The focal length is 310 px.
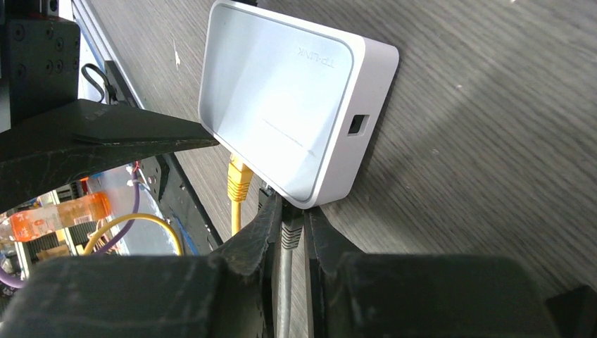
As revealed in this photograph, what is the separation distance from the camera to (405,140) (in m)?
0.118

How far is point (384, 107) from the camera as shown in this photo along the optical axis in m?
0.121

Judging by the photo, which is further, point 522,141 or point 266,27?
point 266,27

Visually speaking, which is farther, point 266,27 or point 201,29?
point 201,29

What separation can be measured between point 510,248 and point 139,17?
1.155ft

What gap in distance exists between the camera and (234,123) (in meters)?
0.151

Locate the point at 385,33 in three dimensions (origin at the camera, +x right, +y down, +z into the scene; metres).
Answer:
(0.032, -0.051, 0.113)

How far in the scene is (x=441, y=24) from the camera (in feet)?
0.323

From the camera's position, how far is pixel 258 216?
0.380ft

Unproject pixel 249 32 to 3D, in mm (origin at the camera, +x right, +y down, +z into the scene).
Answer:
(-23, -61, 135)

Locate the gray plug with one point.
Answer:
[291, 236]

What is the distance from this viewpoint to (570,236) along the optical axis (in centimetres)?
8.7

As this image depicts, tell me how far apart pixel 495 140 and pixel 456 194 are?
0.023 m

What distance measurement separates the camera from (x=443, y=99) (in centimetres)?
10.4

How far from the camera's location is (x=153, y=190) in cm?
37.4

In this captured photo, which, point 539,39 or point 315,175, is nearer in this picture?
point 539,39

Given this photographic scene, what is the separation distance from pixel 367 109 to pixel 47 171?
4.79 inches

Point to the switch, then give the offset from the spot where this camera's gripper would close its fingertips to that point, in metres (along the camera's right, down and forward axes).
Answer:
[281, 105], offset (-0.004, -0.043, -0.025)

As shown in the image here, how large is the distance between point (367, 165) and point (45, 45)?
0.150m
